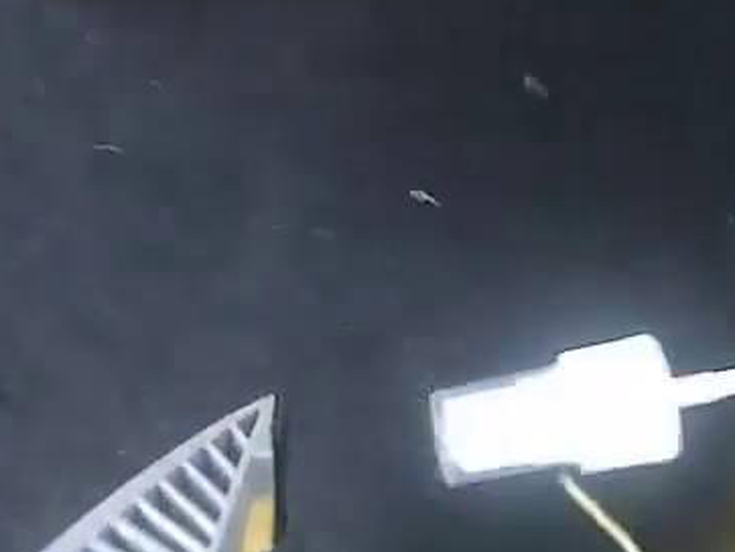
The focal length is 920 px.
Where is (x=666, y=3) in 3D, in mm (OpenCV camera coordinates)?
(57, -52, 176)

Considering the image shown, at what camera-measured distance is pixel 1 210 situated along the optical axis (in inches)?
7.29

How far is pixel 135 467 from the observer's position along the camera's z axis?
0.19m

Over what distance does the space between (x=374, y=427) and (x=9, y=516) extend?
3.08 inches

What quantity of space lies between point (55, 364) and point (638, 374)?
4.57 inches

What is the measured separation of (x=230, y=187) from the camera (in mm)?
183

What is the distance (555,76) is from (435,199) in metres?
0.03

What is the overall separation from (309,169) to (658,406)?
82mm

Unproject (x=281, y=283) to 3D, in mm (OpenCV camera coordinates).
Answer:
(-17, 1, 184)

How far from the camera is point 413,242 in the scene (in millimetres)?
182

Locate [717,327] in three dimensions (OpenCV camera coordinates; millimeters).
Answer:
(69, 10, 182)

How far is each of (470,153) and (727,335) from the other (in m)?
0.06

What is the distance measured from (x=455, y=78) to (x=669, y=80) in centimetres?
4.1

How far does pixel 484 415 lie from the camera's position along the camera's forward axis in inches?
7.23

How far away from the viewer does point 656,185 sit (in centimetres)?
17.9

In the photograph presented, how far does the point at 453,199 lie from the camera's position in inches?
7.13

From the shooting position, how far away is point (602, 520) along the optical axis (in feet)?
0.62

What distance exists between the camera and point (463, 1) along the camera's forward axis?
0.18 m
